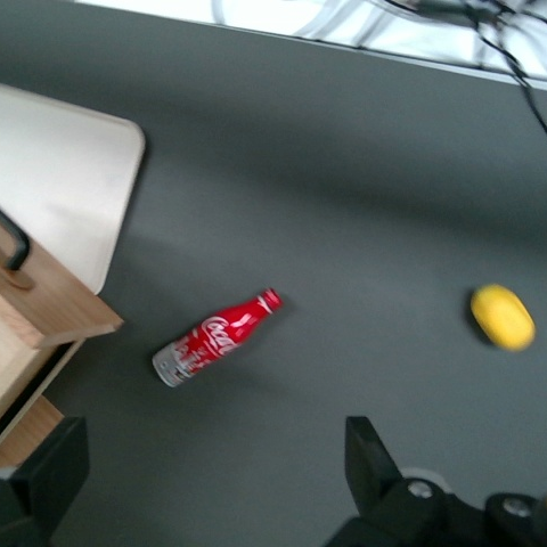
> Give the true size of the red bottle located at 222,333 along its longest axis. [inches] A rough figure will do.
7 inches
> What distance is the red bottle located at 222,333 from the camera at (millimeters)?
568 millimeters
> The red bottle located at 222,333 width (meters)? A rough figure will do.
0.05 meters
